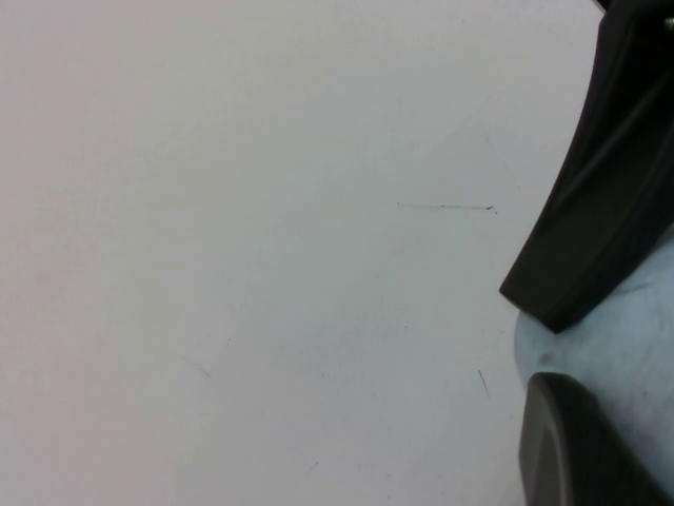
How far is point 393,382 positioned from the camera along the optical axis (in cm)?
53.4

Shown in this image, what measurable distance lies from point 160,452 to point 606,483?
426 mm

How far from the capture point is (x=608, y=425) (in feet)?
0.311

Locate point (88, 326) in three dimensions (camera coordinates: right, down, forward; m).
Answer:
(-0.173, 0.046, 0.447)

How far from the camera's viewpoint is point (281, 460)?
0.497m

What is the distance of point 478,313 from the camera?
55.7 cm

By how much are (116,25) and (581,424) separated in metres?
0.471

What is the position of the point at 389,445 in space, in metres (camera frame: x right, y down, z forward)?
(0.041, 0.153, 0.530)

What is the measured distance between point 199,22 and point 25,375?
0.935 feet

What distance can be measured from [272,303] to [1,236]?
0.636ft

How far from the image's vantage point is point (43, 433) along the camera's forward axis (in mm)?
438

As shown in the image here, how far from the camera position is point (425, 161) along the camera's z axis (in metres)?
0.546

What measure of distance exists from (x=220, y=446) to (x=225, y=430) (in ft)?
0.039

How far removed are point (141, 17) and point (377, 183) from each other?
0.220 m

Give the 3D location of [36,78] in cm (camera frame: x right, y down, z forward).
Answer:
(-21.4, -12.8, 45.6)

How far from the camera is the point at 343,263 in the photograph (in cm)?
52.4

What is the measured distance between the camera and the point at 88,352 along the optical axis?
1.462 ft

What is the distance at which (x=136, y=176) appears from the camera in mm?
467
